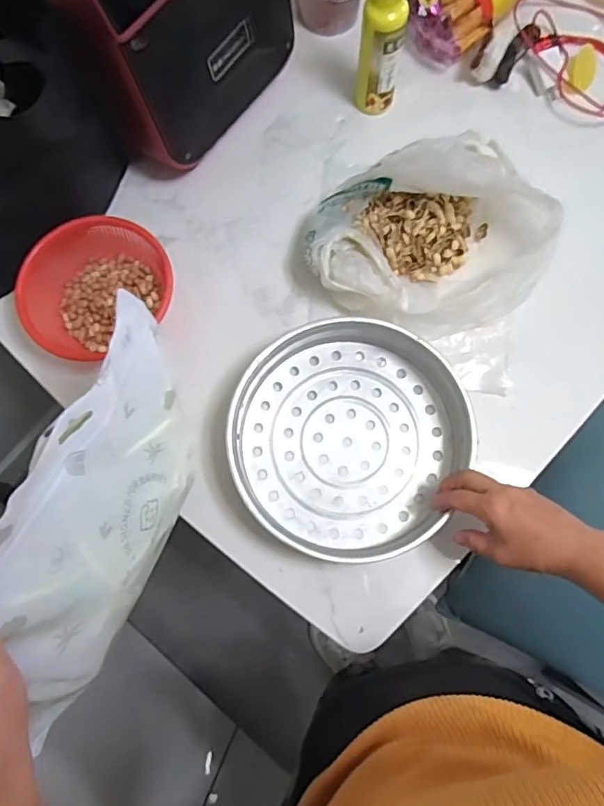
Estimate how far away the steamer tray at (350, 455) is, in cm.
59.7
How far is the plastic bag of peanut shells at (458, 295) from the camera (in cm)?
64.7
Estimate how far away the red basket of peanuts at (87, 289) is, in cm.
65.7
